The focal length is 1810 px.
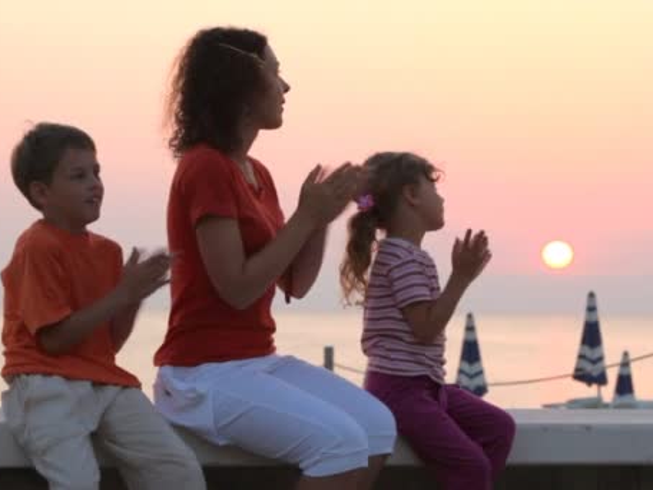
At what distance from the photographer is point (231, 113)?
14.8 ft

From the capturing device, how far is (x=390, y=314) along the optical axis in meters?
4.78

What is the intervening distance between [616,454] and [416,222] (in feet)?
2.72

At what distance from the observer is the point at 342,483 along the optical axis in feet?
13.9

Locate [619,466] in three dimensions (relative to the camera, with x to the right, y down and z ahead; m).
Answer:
(0.84, 0.63, 5.16)

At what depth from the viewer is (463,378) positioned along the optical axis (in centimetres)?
1696

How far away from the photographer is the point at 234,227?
14.0 feet

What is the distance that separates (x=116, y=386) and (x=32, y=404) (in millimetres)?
216

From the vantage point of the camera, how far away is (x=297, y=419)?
4.24 m

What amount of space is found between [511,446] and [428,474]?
303 millimetres

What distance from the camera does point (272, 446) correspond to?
428cm

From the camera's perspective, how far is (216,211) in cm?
425

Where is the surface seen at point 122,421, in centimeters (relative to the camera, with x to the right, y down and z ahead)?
(-48, 42, 427)

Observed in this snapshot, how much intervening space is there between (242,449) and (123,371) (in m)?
0.35

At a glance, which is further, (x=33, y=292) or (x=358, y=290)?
(x=358, y=290)

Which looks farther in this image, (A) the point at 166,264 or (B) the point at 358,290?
(B) the point at 358,290

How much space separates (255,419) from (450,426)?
61 cm

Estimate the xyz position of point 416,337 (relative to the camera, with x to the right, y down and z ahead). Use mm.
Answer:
(233, 241, 4712)

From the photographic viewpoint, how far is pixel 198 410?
4.37m

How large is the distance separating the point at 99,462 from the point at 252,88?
1.00m

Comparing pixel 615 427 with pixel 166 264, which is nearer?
pixel 166 264
